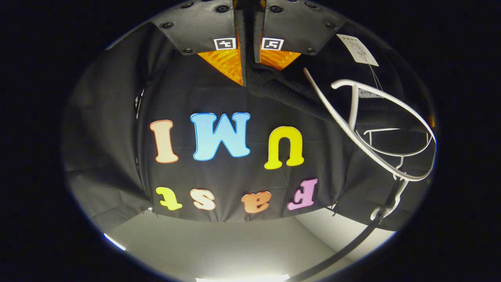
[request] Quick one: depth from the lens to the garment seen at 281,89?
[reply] The distance between the lens and the garment seen at 281,89 is 118 mm.
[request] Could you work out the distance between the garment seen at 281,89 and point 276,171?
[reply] The distance from the garment seen at 281,89 to point 276,171 is 756 mm.
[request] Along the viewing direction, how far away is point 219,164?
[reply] Judging by eye, point 219,164 is 716 mm from the camera.
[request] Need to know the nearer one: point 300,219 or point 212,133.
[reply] Checking point 300,219 against point 212,133, the one with less depth is point 212,133.
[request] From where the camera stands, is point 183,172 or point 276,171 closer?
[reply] Of point 183,172 and point 276,171, the camera is closer to point 183,172.
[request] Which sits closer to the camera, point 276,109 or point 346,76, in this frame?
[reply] The nearer to the camera, of point 276,109 and point 346,76, is point 346,76.
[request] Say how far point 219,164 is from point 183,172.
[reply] distance from point 219,164 to point 183,172 is roughly 244 mm
